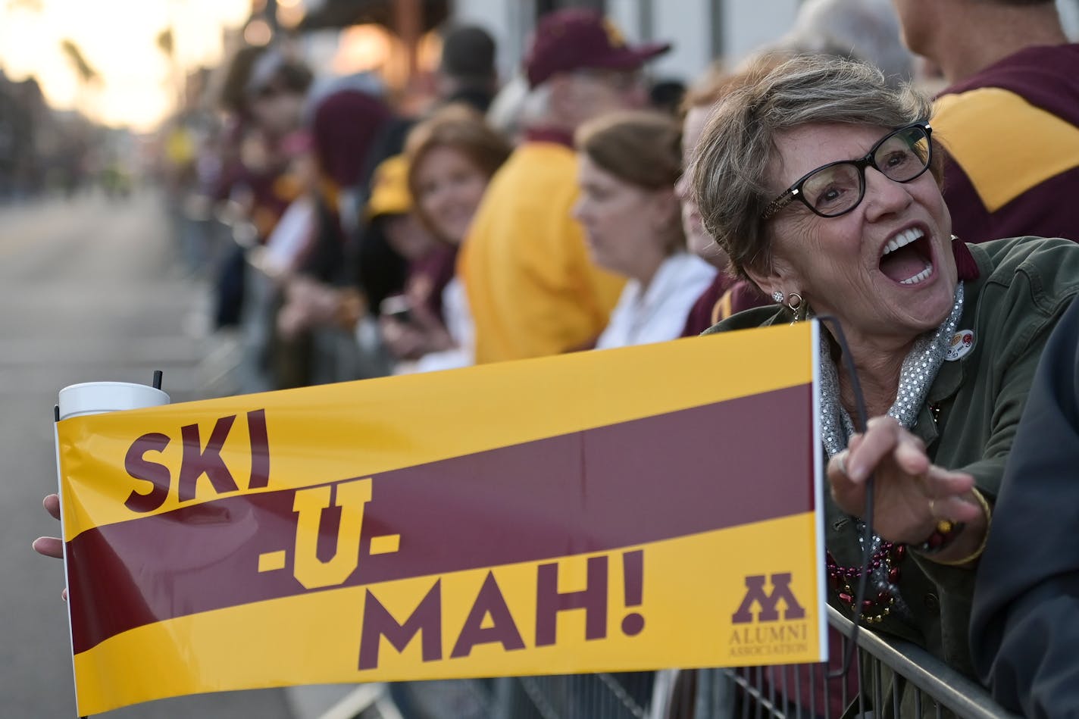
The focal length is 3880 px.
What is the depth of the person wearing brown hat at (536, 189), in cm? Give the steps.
Endpoints: (596, 13), (476, 363)
Physical size ≈ 40.2 cm
Apparent size = sqrt((596 - 476)^2 + (363 - 13)^2) = 370 px
Depth = focal length * physical size / apparent size = 3880 * 40.2 / 370 = 421.6 cm
